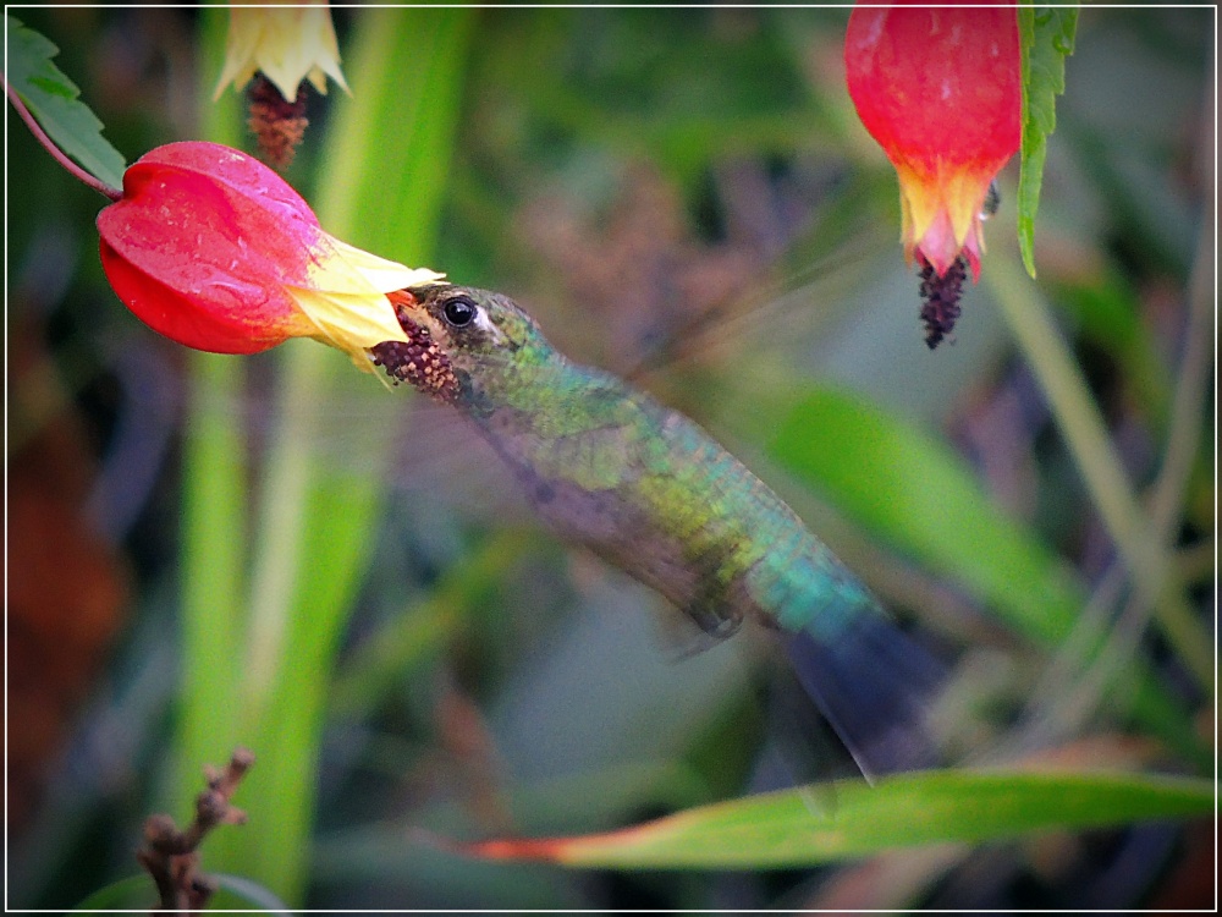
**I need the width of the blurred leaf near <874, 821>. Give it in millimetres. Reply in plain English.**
The breadth of the blurred leaf near <874, 821> is about 10 mm.

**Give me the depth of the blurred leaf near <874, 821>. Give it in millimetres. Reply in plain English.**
Along the camera's viewing axis, the blurred leaf near <874, 821> is 280 mm out.

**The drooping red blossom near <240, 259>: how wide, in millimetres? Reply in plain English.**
In reality, the drooping red blossom near <240, 259> is 21 mm wide.

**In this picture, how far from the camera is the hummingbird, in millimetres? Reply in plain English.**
The estimated depth of the hummingbird from the camera is 245 mm.

